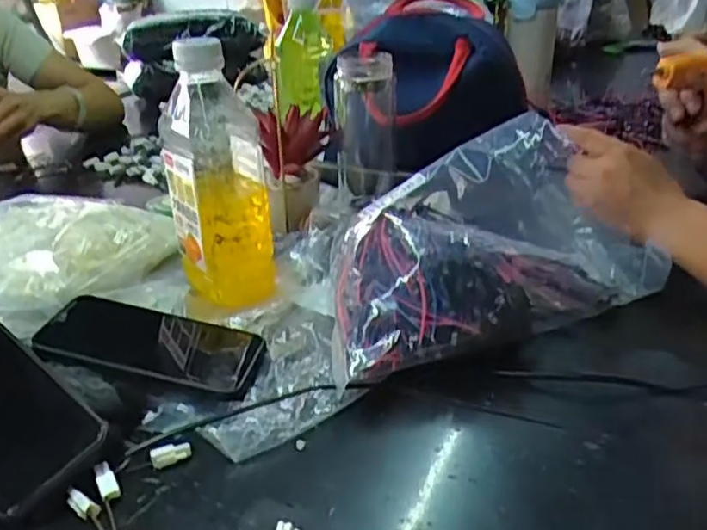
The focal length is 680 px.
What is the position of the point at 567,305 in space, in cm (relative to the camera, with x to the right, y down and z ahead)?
(17.5, 3.3, 55.1)

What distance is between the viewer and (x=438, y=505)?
400mm

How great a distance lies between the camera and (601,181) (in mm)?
645

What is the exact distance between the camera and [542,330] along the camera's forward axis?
0.54 m

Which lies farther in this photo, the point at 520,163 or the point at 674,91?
the point at 674,91

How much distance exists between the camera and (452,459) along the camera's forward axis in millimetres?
433

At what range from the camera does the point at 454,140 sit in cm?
74.2

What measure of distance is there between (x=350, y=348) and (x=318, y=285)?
0.527ft

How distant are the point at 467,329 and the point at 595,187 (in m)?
0.24

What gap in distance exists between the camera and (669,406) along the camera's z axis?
18.62 inches

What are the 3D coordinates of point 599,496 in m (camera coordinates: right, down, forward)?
(0.147, 0.139, 0.405)

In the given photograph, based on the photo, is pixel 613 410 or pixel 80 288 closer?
pixel 613 410

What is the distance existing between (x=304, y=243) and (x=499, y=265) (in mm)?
233

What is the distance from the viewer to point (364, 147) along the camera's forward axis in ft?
2.65

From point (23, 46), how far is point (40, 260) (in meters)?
0.86

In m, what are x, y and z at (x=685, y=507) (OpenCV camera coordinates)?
(0.194, 0.142, 0.396)

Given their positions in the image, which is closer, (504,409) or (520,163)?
(504,409)

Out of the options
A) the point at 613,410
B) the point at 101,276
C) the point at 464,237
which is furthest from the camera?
the point at 101,276

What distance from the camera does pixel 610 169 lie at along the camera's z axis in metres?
0.64

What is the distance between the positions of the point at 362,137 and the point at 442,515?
50.2cm

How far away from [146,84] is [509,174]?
3.705ft

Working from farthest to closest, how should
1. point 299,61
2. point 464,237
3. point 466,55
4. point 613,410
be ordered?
point 299,61 → point 466,55 → point 464,237 → point 613,410

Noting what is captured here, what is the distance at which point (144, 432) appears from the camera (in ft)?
1.56
